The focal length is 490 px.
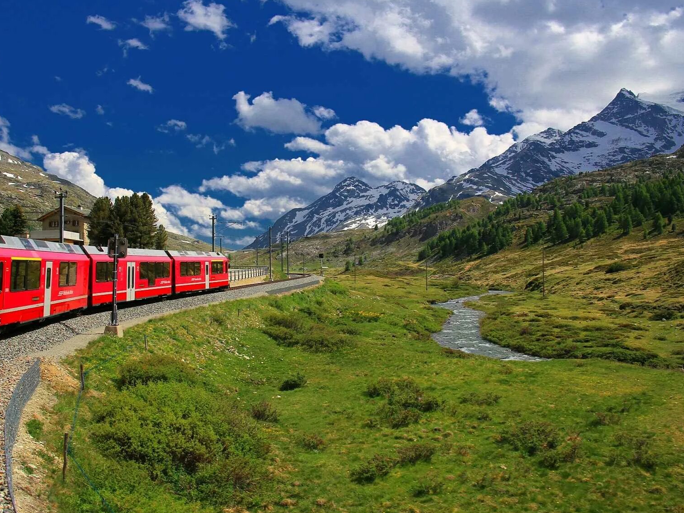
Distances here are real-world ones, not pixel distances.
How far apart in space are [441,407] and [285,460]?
995 cm

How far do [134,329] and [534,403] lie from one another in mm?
21408

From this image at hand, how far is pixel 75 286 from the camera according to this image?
28.8m

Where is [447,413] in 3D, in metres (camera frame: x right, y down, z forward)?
(5.16, 7.83, 24.66)

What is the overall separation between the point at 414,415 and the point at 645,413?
10.7m

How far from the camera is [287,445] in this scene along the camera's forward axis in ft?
66.1

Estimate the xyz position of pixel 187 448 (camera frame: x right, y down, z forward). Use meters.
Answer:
(-5.22, 6.46, 16.06)

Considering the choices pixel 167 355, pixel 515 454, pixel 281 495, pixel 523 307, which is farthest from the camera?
pixel 523 307

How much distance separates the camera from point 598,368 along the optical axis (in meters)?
34.9

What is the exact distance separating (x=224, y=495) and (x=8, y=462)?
7222 mm

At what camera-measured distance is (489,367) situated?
113ft

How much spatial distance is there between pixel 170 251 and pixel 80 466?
34.3 meters

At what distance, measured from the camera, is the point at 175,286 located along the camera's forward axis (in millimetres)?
44569

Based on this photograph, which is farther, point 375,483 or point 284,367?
point 284,367

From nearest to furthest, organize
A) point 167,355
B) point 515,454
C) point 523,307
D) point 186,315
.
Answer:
point 515,454 < point 167,355 < point 186,315 < point 523,307

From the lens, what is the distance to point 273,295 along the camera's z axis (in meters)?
51.3

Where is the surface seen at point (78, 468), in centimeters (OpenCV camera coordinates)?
(-650, 523, 1159)

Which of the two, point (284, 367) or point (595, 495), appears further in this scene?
point (284, 367)

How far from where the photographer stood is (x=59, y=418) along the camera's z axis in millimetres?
13674

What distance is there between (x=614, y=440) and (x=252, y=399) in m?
16.2

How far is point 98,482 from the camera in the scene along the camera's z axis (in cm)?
1219

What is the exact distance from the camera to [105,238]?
244 ft

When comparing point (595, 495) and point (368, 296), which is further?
point (368, 296)
